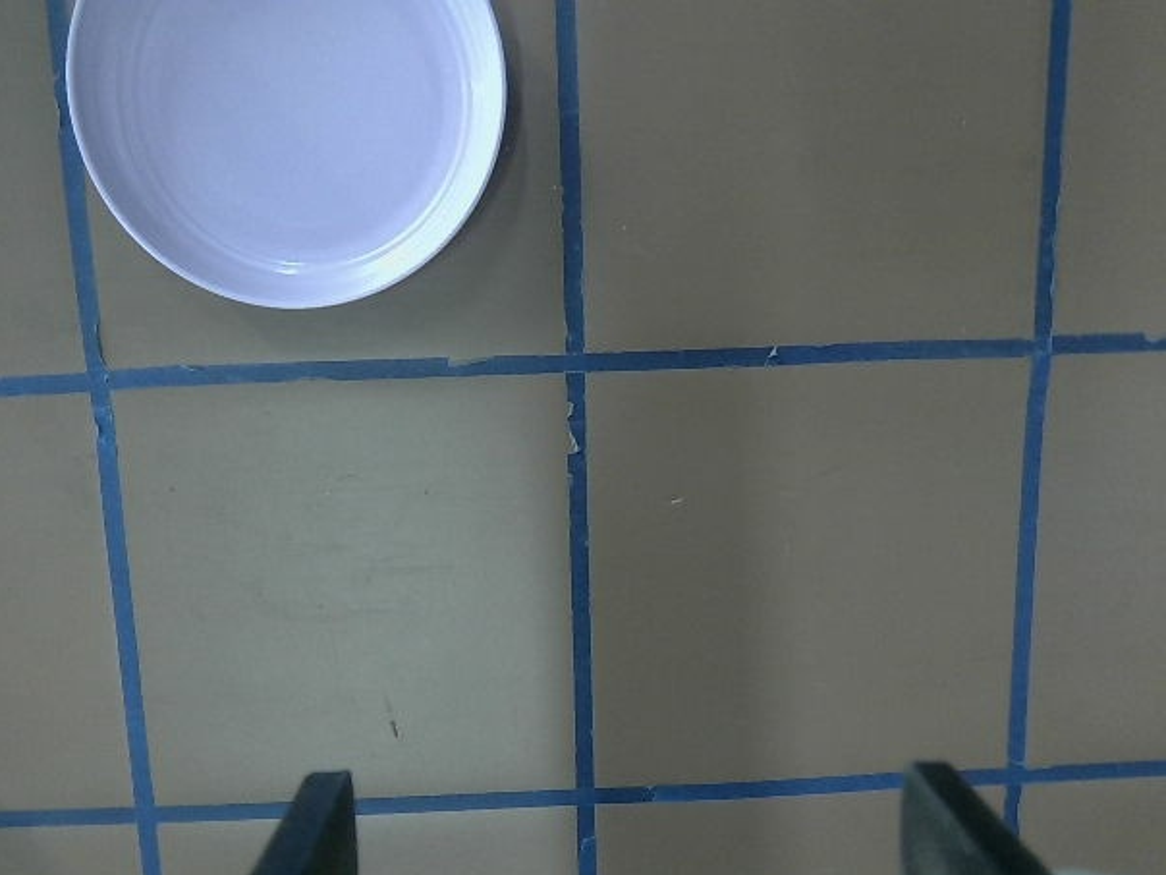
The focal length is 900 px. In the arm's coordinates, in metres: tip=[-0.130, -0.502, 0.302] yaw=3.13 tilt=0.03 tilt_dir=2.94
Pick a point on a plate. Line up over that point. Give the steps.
Plate: pixel (292, 149)
Going straight down, the gripper lands at: (561, 505)
Offset right in the picture ≈ -0.127 m
Offset up in the picture ≈ 0.182 m
Picture right, in the arm's axes = (cos(yaw), sin(yaw)) = (cos(3.13), sin(3.13)) = (-1.000, 0.012)
Picture up, in the arm's axes = (-sin(yaw), cos(yaw)) = (-0.012, -1.000)
Move = offset right × picture right + offset up × picture up = -0.127 × (-1.000, 0.012) + 0.182 × (-0.012, -1.000) = (0.125, -0.184) m
New position = tip + move = (-0.130, -0.502) + (0.125, -0.184) = (-0.005, -0.686) m
Length of the move = √(0.125² + (-0.184)²) = 0.222 m
Already lined up (within 0.02 m)? 0.222 ≥ 0.02, so no
